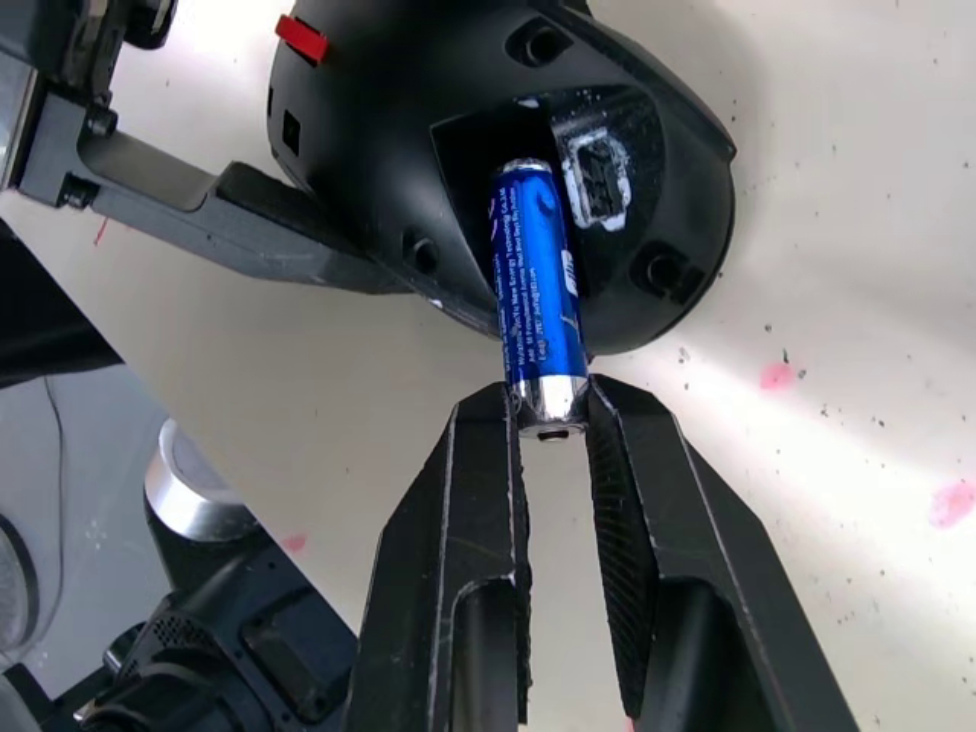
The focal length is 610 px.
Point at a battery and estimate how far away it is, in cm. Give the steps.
Pixel: (536, 282)
Endpoints: (523, 161), (553, 434)
Span in the image = sqrt((553 - 523)^2 + (434 - 161)^2) = 275 px
Actual span ≈ 4.7 cm
Distance from the camera = focal length * actual span / span in the image = 610 * 4.7 / 275 = 10.4 cm
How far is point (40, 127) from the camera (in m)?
0.101
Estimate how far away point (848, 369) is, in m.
0.107
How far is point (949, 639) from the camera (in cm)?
10.5
